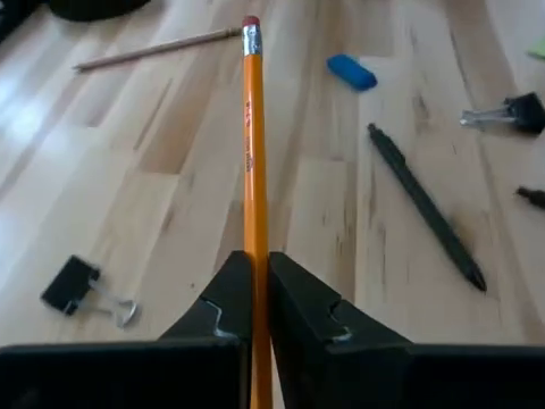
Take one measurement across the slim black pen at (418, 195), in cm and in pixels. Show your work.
Real size ≈ 14.8 cm
Endpoints: (370, 123), (483, 291)
Size in pixels = sqrt((483 - 370)^2 + (291 - 123)^2) = 202 px
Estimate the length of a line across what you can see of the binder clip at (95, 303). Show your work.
Real size ≈ 5.4 cm
Endpoints: (58, 275), (124, 326)
Size in pixels = sqrt((124 - 58)^2 + (326 - 275)^2) = 83 px
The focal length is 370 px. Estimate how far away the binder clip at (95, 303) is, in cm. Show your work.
Depth = focal length * real size / size in pixels = 370 * 5.4 / 83 = 24.1 cm
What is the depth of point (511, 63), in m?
0.338
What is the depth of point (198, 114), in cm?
33.1
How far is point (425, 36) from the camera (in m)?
0.375
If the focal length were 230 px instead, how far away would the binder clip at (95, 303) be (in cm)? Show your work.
Depth = focal length * real size / size in pixels = 230 * 5.4 / 83 = 15.0 cm
